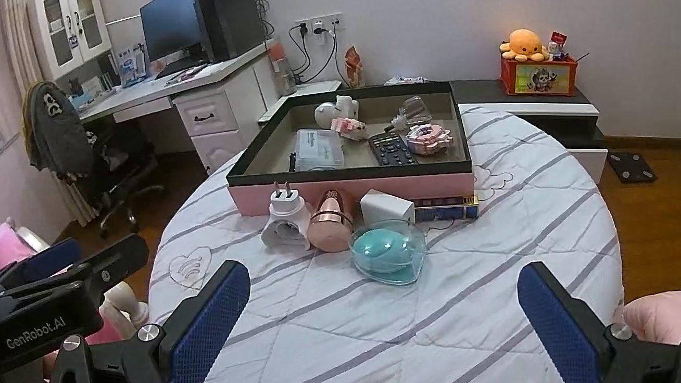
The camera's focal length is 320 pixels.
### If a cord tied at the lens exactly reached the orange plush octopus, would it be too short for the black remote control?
no

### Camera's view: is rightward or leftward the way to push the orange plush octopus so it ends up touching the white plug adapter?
leftward

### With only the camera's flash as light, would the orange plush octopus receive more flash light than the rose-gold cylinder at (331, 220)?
no

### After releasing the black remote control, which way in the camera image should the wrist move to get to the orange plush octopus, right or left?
right

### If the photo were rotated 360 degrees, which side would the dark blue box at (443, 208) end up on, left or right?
right

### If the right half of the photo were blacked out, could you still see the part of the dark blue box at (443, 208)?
no

